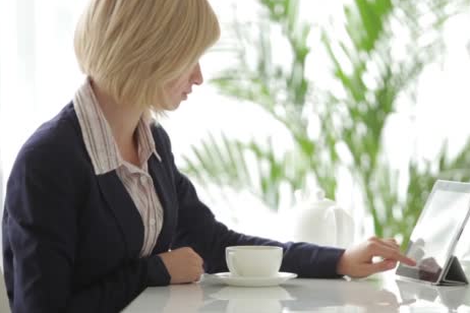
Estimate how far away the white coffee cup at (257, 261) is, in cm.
287.4
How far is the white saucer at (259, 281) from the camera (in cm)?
286.0
